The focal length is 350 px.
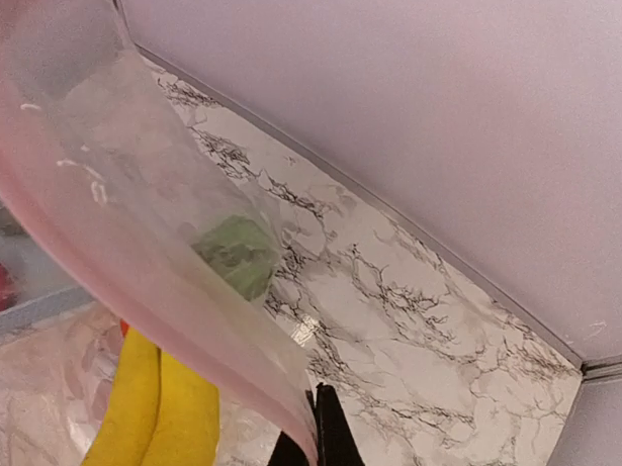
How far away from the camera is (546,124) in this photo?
287 mm

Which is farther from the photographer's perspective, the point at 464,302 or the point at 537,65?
the point at 464,302

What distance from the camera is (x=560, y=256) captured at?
14.87 inches

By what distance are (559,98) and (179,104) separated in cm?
57.8

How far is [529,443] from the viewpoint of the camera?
38.8cm

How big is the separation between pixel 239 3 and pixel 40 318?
1.728 feet

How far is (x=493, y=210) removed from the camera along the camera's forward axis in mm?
414

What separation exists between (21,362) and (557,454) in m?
0.816

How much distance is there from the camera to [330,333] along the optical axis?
1.424ft

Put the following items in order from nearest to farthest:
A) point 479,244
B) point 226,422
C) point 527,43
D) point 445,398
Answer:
point 527,43 < point 226,422 < point 445,398 < point 479,244

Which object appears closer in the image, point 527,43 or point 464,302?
point 527,43

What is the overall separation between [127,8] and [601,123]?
86.0 centimetres

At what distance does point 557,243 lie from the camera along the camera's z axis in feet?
1.215

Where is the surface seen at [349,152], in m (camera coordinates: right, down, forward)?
(0.059, -0.122, 0.518)

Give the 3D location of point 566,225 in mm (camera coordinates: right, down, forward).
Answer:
(311, -7, 345)

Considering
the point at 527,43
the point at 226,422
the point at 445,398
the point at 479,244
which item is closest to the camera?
the point at 527,43

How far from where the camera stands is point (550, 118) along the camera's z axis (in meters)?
0.280

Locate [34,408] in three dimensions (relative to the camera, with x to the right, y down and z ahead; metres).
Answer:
(-0.371, 0.240, 0.324)

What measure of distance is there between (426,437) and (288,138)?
1.622 ft

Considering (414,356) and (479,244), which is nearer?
(414,356)

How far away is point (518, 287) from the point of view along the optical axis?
0.470 metres

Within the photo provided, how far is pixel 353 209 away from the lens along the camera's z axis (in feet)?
1.699

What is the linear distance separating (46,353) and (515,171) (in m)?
0.644
